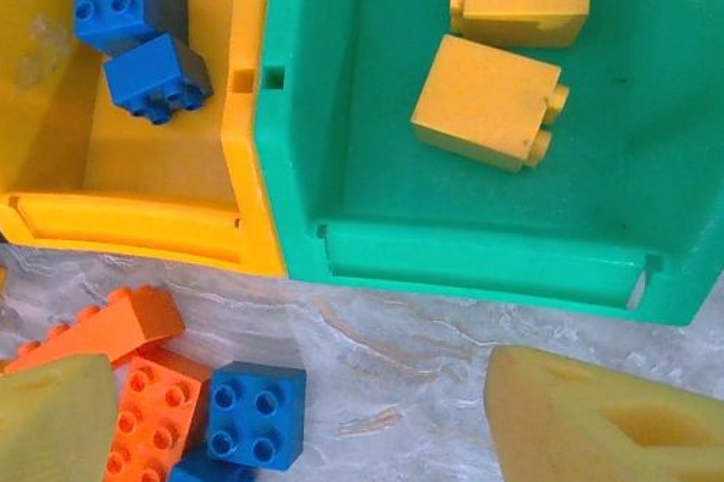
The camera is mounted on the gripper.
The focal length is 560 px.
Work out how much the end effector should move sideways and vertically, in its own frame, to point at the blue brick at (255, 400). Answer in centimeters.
1.5 centimeters left / 8.9 centimeters down.
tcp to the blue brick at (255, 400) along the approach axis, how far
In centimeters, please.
7.5 centimeters.
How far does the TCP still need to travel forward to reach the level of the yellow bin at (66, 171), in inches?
6.0 inches.
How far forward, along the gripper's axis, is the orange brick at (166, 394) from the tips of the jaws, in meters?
0.085 meters.
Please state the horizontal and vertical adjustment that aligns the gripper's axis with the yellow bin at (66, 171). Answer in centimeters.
10.0 centimeters left / 3.6 centimeters down.
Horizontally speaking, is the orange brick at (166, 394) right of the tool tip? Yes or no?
No.
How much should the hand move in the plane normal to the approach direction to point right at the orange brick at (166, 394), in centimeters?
4.9 centimeters left / 9.7 centimeters down.
